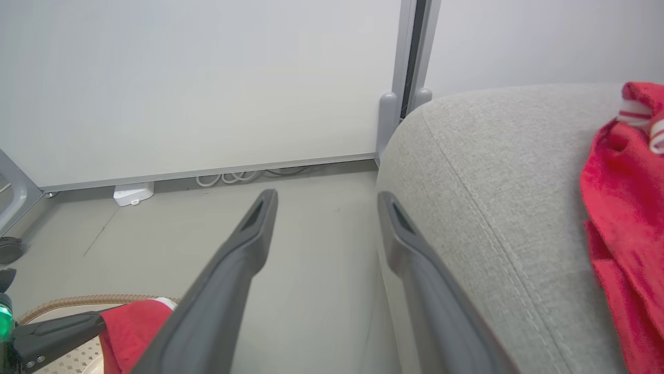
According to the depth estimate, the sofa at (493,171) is 198 millimeters from the camera.
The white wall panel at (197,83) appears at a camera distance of 506 millimeters.
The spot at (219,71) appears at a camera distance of 496 millimeters.
